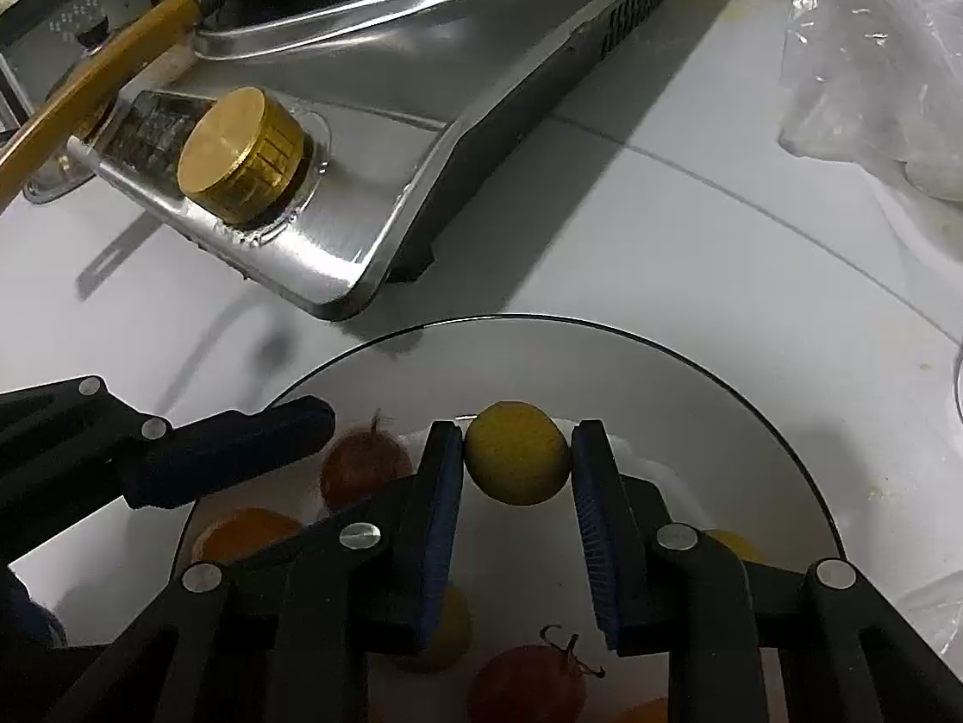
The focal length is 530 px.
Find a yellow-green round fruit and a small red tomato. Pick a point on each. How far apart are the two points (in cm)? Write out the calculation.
Yellow-green round fruit: at (515, 446), depth ≈ 11.7 cm
Small red tomato: at (524, 699), depth ≈ 8.9 cm
Difference across the image ≈ 5.2 cm
Depth difference = 11.7 - 8.9 = 2.8 cm
Distance = √(difference across the image² + depth difference²) = √(5.2² + 2.8²) = 5.9 cm
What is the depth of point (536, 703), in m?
0.088
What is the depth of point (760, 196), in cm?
21.2
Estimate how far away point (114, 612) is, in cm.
13.2
